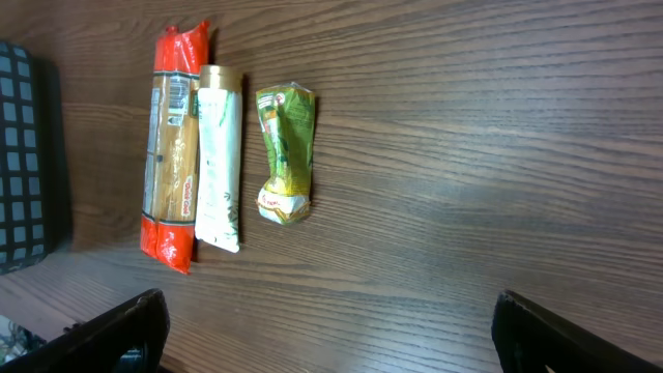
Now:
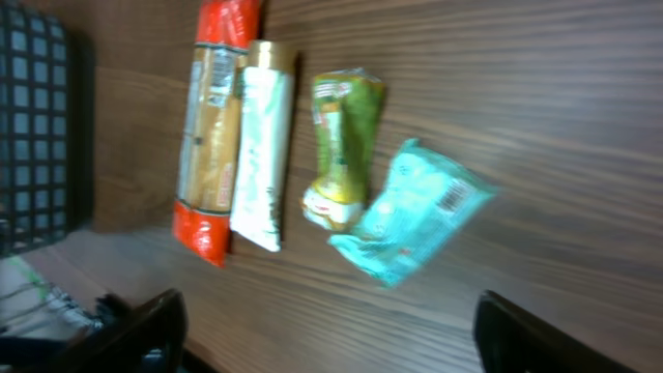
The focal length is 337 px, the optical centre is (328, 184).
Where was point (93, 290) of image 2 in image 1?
[61, 322]
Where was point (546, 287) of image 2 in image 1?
[462, 249]
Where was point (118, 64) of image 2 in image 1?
[83, 98]
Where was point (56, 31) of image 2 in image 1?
[23, 70]
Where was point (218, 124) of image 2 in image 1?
[177, 142]
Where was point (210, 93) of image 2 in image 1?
[169, 114]
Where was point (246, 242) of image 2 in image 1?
[210, 249]
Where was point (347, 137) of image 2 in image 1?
[286, 138]
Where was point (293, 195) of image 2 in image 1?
[249, 199]
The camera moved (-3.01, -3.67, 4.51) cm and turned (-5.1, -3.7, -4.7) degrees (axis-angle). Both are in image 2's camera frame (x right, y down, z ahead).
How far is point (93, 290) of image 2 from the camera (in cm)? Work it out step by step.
In image 1: (61, 322)
Lens distortion: small
Corrected for the turn = (61, 322) rotated by (5.1, 3.7, 4.7) degrees = (93, 263)
Parallax in y = 263 - 290 = -27 px
Pixels from centre = 263 - 184 = 79 px
Depth = (focal length × move down - pixels from centre × move ahead) / parallax = (337 × (-3.67) - 79 × 4.51) / (-27) = (-1236.79 - 356.29) / (-27) = -1593.08 / (-27) = 59.0 cm
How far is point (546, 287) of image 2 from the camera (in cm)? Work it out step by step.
In image 1: (462, 249)
Lens distortion: small
Corrected for the turn = (462, 249) rotated by (5.1, 3.7, 4.7) degrees = (481, 231)
Parallax in x = 481 - 546 = -65 px
Pixels from centre = 481 - 328 = 153 px
Depth = (focal length × move right - pixels from centre × move ahead) / parallax = (337 × (-3.01) - 153 × 4.51) / (-65) = (-1014.37 - 690.03) / (-65) = -1704.4 / (-65) = 26.2 cm
